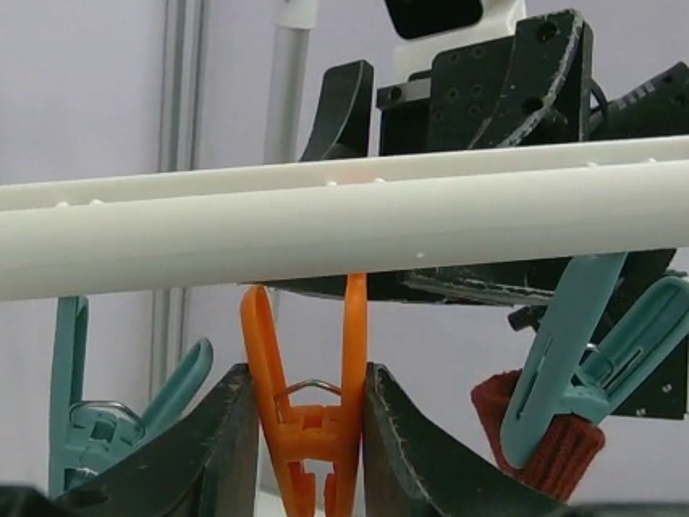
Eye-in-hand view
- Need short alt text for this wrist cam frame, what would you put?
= Gripper at clothespins under a white bar
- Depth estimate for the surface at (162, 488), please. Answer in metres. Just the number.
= 0.075
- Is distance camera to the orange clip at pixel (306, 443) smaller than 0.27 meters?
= yes
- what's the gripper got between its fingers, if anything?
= It has an orange clothespin between its fingers.
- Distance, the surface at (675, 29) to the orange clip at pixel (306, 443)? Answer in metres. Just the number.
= 0.534
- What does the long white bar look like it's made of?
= White plastic
